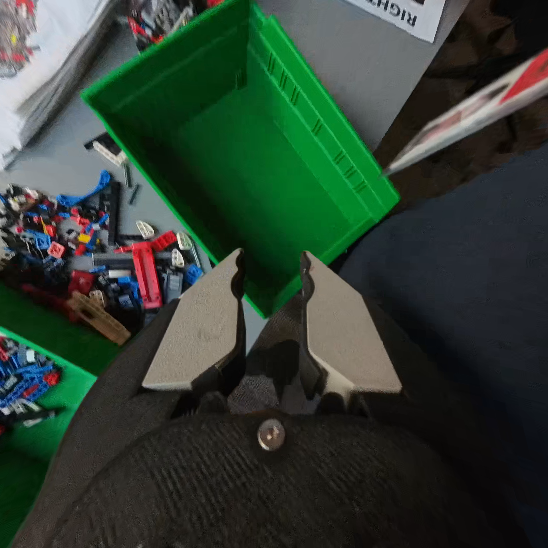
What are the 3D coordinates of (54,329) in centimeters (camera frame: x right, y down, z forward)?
(-24.8, 6.2, 26.0)

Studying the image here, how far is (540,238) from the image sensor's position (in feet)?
0.37

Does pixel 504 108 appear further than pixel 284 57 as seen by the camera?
No

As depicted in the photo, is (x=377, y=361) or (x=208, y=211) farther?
(x=208, y=211)

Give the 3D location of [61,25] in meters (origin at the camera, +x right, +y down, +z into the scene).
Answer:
(-0.260, -0.304, 0.282)

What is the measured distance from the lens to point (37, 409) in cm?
30.0

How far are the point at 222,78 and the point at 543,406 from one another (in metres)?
0.42

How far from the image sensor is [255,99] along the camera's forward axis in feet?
1.11

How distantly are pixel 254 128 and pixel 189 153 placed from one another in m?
0.10

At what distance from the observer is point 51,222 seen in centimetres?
30.2

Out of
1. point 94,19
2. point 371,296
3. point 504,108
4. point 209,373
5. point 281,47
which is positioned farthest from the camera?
point 94,19

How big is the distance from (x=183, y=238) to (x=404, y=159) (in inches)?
10.79

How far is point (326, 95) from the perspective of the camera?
257mm

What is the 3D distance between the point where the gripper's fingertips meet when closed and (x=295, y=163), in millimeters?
257

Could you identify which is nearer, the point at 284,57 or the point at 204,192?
the point at 284,57

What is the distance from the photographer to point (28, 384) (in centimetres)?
29.4

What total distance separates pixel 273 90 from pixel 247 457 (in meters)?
0.38

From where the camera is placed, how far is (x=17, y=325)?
22.8 cm

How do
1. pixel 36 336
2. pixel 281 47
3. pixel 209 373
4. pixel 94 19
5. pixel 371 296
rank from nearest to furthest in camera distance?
pixel 209 373, pixel 371 296, pixel 36 336, pixel 281 47, pixel 94 19

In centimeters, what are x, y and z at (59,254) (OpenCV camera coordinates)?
(-28.1, -2.5, 30.1)

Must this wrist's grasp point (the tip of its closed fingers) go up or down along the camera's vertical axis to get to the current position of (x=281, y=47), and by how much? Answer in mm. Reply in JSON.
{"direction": "up", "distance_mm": 232}

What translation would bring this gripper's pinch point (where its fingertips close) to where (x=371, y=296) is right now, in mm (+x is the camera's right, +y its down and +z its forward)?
(87, 35, 51)

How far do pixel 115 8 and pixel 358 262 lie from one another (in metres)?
0.44

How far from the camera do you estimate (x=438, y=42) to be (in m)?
0.39

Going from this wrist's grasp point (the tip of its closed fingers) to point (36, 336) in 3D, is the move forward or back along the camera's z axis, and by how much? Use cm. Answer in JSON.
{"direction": "forward", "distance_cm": 7.8}

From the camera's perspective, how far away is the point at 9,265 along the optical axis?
0.969 ft
